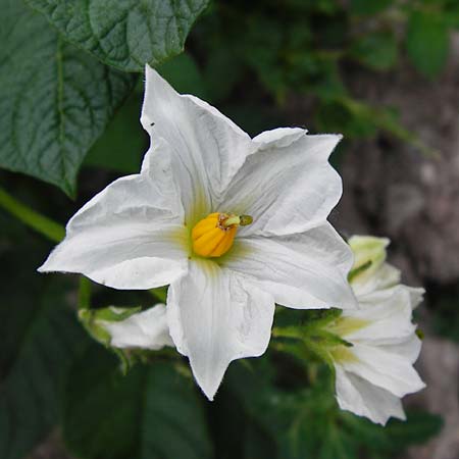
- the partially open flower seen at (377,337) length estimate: 0.8 in.
